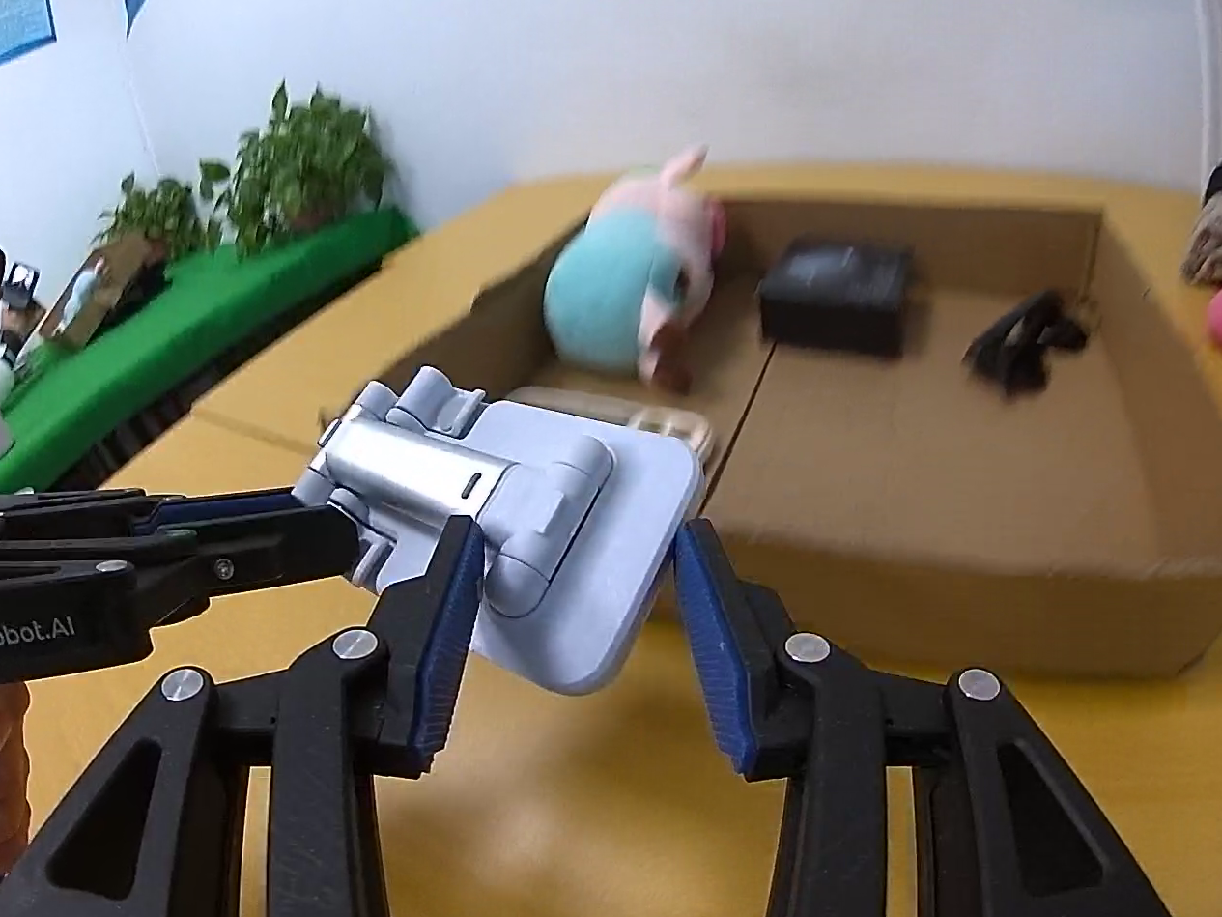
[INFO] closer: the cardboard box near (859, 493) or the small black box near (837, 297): the cardboard box
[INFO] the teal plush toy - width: 101 mm
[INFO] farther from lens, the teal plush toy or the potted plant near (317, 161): the potted plant
